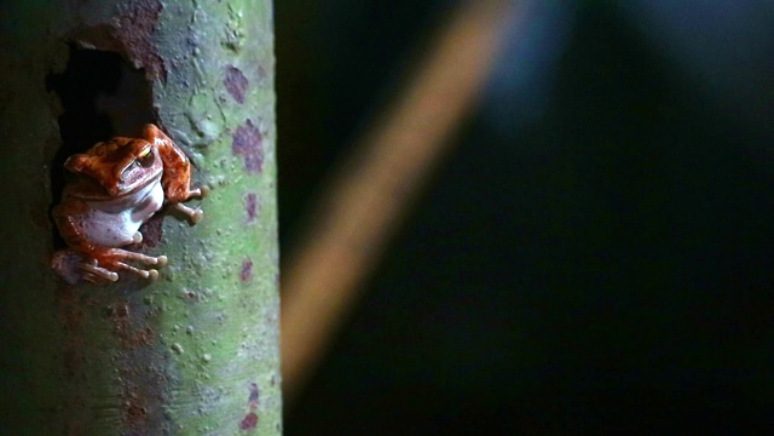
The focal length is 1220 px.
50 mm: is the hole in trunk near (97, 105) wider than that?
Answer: No
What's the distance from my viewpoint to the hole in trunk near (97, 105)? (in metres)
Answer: Around 0.255 m
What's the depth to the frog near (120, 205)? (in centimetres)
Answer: Around 25.1 cm
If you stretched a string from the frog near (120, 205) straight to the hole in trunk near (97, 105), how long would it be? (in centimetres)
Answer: Around 2.2 cm
